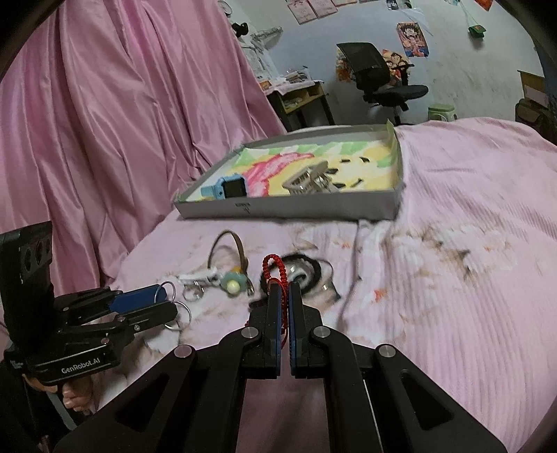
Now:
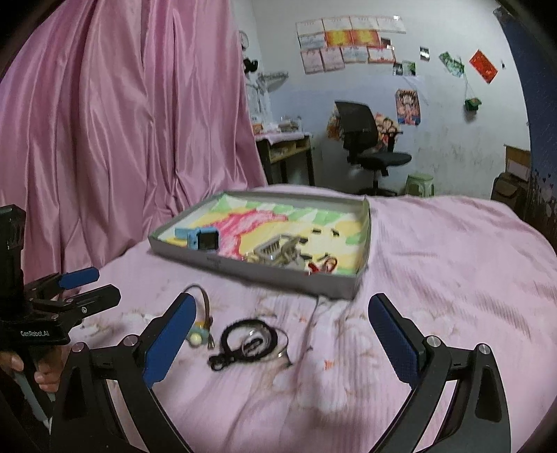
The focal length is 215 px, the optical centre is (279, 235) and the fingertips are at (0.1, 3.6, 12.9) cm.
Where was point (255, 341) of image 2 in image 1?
[298, 278]
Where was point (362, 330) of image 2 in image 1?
[411, 247]
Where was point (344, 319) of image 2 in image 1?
[390, 238]
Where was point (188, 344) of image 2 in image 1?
[226, 293]
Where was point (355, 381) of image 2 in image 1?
[411, 306]
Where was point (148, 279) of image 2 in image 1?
[179, 241]
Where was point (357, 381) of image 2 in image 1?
[413, 306]
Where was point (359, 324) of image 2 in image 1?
[407, 241]
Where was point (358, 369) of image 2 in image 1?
[413, 292]
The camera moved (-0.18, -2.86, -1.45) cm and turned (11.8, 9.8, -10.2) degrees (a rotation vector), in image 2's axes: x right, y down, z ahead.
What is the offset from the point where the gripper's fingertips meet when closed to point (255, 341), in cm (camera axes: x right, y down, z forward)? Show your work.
Same point in image 1: (298, 278)
Lens distortion: too large to triangulate
Depth by eye ≈ 18.3 cm
Right of the camera ≈ -2.3 cm
Down from the camera ≈ 10.0 cm
From the fingertips = (right, down, depth) - fingertips = (-2.3, 10.0, 18.3) - (0.1, 3.6, 12.9) = (-2.4, 6.4, 5.4) cm
If I closed now, would that point be between the fingertips? no
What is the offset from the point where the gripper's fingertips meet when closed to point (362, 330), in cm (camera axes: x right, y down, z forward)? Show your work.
Same point in image 1: (411, 247)
Lens distortion: too large to triangulate
Depth by eye ≈ 17.0 cm
Right of the camera ≈ 7.5 cm
Down from the camera ≈ 8.6 cm
From the fingertips = (right, down, depth) - fingertips = (7.5, 8.6, 17.0) - (0.1, 3.6, 12.9) = (7.4, 5.0, 4.1) cm
If I closed now, would that point be between the fingertips? no
